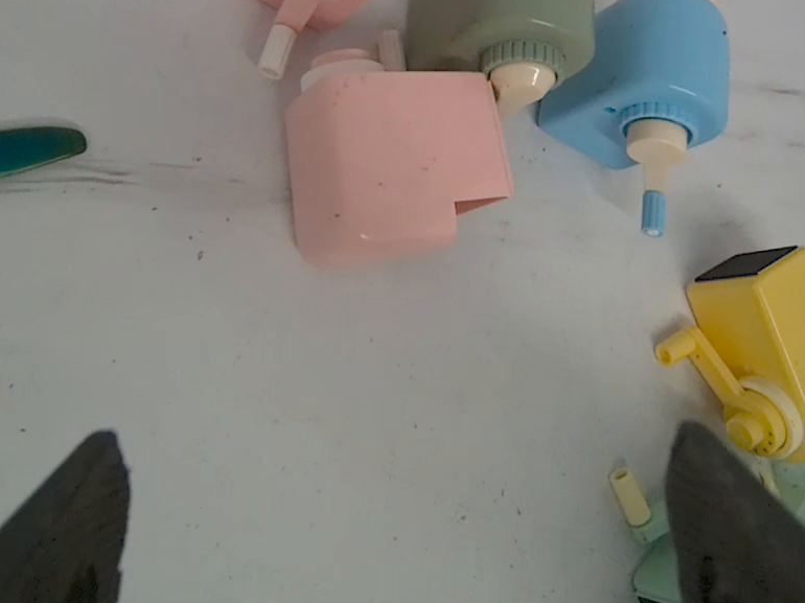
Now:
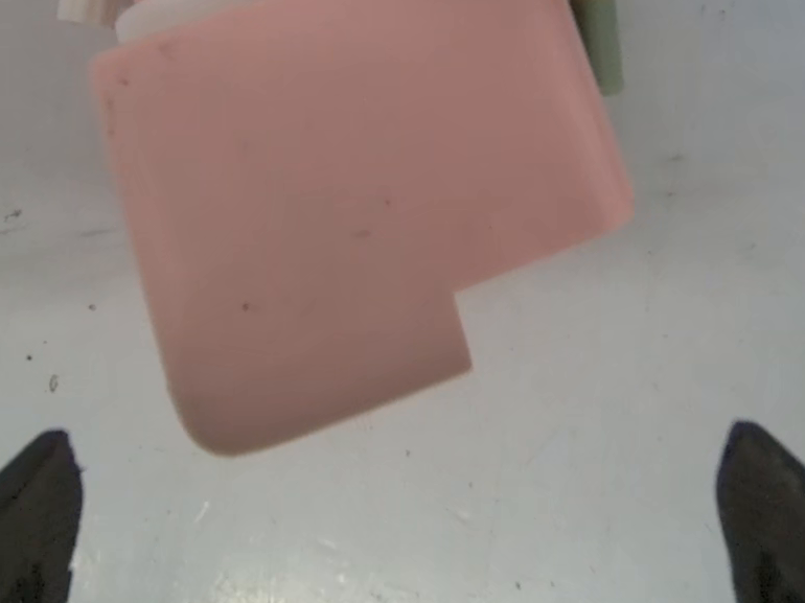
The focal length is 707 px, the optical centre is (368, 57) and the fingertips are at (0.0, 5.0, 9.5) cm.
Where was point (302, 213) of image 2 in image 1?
[403, 154]
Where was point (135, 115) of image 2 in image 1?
[348, 99]
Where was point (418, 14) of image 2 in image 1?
[452, 95]
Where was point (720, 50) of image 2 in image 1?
[529, 177]
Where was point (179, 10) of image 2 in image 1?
[354, 68]
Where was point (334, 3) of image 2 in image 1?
[422, 81]
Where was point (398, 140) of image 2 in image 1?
[440, 138]
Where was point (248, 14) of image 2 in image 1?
[392, 75]
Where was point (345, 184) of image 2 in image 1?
[420, 148]
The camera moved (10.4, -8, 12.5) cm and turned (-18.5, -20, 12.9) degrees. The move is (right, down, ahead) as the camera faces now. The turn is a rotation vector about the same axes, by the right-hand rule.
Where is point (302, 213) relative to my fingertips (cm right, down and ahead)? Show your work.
Same point in image 1: (403, 154)
Lens distortion: small
With the camera's turn undone = (403, 154) rotated by (18.5, 20, -12.9) degrees = (664, -120)
Shift in x = 664 - 302 = 362 px
Pixels from centre = 664 - 368 = 296 px
Depth = (focal length · move right - pixels from centre · move ahead) / shift = (707 · 10.4 - 296 · 12.5) / 362 = (7352.8 - 3700) / 362 = 3652.8 / 362 = 10.1 cm
Right of the camera = (x - centre x) · depth / focal length = (302 - 368) · 10.1 / 707 = -0.9 cm
Down from the camera = (y - centre y) · depth / focal length = (213 - 57) · 10.1 / 707 = 2.2 cm
From the fingertips = (right, down, depth) - fingertips = (-0.9, 2.2, 10.1) - (0.0, 5.0, 9.5) = (-0.9, -2.8, 0.6) cm
Between the fingers? no
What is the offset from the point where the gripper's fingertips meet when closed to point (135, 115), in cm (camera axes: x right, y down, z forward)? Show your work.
Same point in image 1: (348, 99)
Lens distortion: small
With the camera's turn undone = (348, 99) rotated by (18.5, 20, -12.9) degrees = (590, -165)
Shift in x = 590 - 135 = 455 px
Pixels from centre = 590 - 368 = 222 px
Depth = (focal length · move right - pixels from centre · move ahead) / shift = (707 · 10.4 - 222 · 12.5) / 455 = (7352.8 - 2775) / 455 = 4577.8 / 455 = 10.1 cm
Right of the camera = (x - centre x) · depth / focal length = (135 - 368) · 10.1 / 707 = -3.3 cm
Down from the camera = (y - centre y) · depth / focal length = (115 - 57) · 10.1 / 707 = 0.8 cm
From the fingertips = (right, down, depth) - fingertips = (-3.3, 0.8, 10.1) - (0.0, 5.0, 9.5) = (-3.3, -4.2, 0.6) cm
Between the fingers? no
